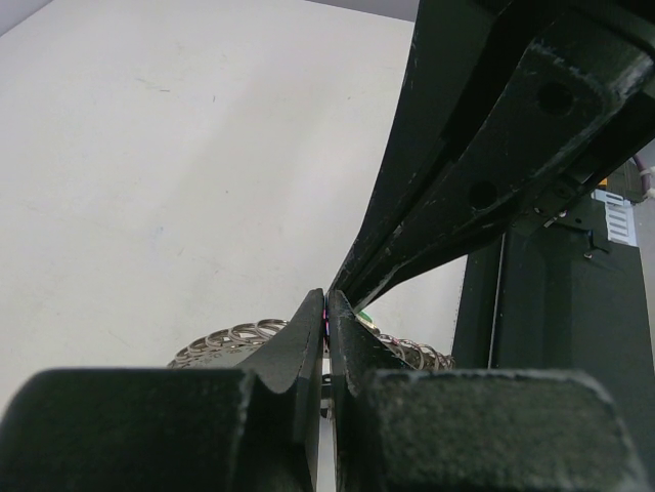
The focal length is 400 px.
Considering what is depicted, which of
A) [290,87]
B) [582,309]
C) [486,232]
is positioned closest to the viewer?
[486,232]

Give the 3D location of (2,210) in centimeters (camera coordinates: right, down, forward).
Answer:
(-33.6, -4.3, 40.7)

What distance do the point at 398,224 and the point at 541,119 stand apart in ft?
0.179

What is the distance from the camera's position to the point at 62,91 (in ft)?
1.686

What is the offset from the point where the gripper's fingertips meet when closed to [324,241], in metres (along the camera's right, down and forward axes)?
(-0.003, -0.028, 0.252)

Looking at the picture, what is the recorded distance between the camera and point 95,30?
593 millimetres

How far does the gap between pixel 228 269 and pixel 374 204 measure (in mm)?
267

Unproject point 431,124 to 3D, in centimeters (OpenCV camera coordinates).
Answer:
(2.9, -3.7, 11.6)

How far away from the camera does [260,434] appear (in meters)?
0.040

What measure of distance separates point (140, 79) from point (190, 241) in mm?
284

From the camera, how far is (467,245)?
6.47 inches

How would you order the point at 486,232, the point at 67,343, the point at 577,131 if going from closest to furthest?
the point at 577,131 < the point at 486,232 < the point at 67,343

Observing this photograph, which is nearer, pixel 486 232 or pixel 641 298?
pixel 486 232

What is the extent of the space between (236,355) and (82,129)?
1.450 ft

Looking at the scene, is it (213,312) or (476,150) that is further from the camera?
(213,312)

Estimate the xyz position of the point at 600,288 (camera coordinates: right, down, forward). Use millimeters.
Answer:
(256, 34, 376)

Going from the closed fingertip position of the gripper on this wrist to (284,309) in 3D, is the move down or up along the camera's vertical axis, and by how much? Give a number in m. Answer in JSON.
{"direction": "down", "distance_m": 0.033}

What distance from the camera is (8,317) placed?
1.132 feet

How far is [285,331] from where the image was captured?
0.103 metres

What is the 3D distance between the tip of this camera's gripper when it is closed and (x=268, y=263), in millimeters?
242

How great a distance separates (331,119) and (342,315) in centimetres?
42.6

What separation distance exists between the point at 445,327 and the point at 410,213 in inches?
9.89

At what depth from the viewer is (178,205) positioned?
1.373 ft

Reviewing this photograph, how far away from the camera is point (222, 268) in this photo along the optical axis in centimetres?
37.9

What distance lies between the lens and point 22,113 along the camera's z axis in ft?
1.603

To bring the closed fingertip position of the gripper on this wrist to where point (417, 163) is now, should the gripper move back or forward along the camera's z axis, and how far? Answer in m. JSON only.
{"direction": "back", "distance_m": 0.026}

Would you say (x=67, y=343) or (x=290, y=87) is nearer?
(x=67, y=343)
